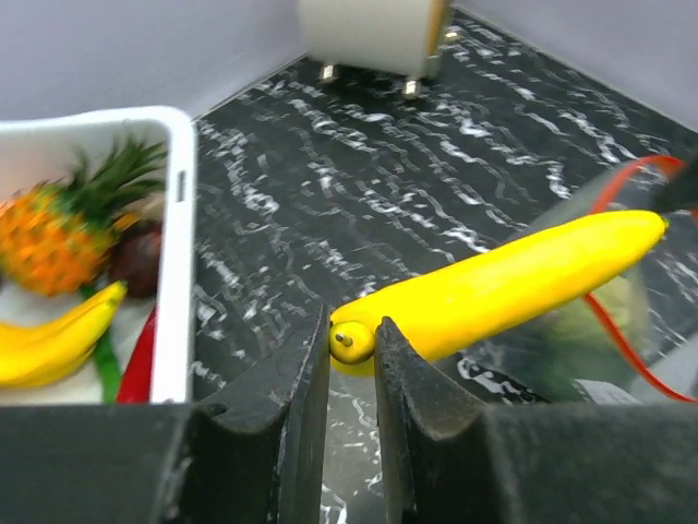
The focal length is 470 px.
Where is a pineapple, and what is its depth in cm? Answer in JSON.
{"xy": [52, 234], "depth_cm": 42.2}
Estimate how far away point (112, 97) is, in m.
0.581
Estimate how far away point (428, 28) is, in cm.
57.0
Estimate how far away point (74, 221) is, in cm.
42.9
